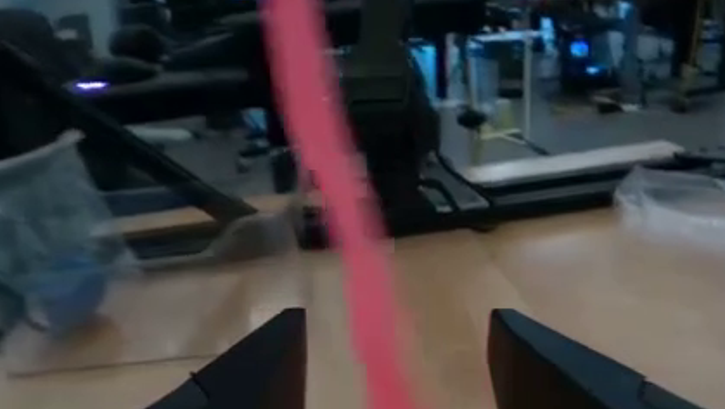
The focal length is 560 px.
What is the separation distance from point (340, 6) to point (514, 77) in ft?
12.44

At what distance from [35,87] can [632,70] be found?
4685 millimetres

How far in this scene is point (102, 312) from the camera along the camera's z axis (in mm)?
459

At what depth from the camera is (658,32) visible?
13.888ft

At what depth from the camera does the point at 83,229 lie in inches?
18.69

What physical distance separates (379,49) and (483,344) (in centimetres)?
27.4

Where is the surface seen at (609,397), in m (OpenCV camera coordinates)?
(0.031, 0.024, 0.069)

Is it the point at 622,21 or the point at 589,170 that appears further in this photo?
the point at 622,21

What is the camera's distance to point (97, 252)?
1.564 ft

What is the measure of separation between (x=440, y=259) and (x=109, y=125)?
31.6 cm

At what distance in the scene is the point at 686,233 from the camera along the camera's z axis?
49.4 cm

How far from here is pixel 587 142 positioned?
3.51 metres

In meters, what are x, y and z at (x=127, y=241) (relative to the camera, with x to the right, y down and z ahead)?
(-0.241, 0.038, 0.565)

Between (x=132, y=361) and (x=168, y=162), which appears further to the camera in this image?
(x=168, y=162)

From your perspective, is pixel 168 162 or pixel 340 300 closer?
pixel 340 300

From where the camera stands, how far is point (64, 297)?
1.404 ft

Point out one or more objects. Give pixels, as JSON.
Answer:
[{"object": "hanging strip", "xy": [365, 302]}]

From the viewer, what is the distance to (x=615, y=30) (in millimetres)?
4490
